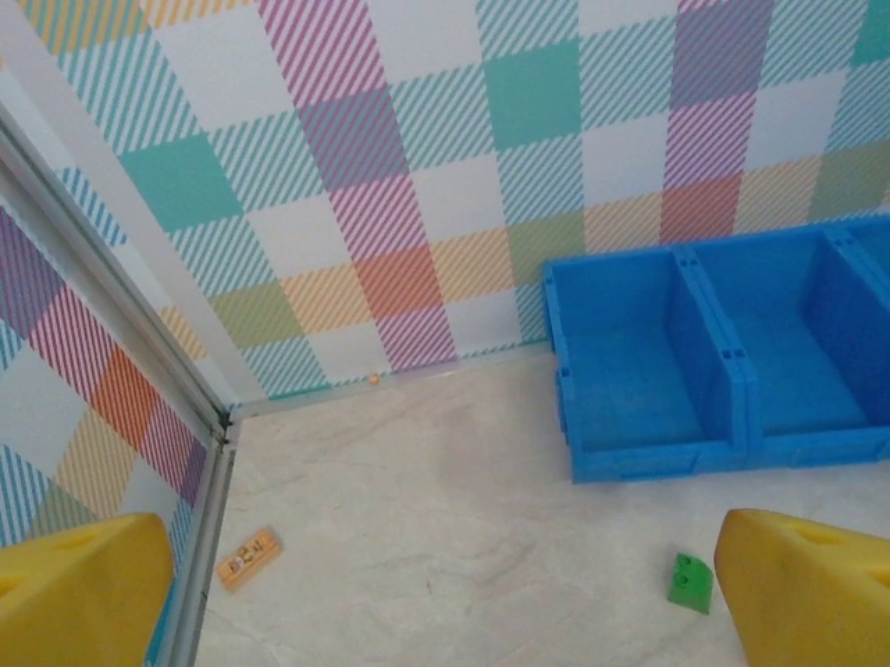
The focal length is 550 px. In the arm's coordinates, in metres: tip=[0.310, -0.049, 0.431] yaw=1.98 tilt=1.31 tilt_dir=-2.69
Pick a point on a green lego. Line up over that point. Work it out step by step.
Green lego: pixel (689, 581)
Spot straight below the gripper: below the image
Gap right in the image: about 0.135 m
Gap up in the image: about 0.151 m
Image right, in the arm's axes = (cos(yaw), sin(yaw)) = (cos(1.98), sin(1.98)) = (-0.398, 0.917)
Image up, in the arm's axes = (-sin(yaw), cos(yaw)) = (-0.917, -0.398)
Move = gap right * image right + gap up * image up = 0.135 * (-0.398, 0.917) + 0.151 * (-0.917, -0.398) = (-0.192, 0.064) m
Goal = tip + move = (0.310, -0.049) + (-0.192, 0.064) = (0.118, 0.015) m
Length of the move = sqrt((-0.192)^2 + 0.064^2) = 0.202 m
Lined up before moving (within 0.02 m)? 0.202 >= 0.02, so no
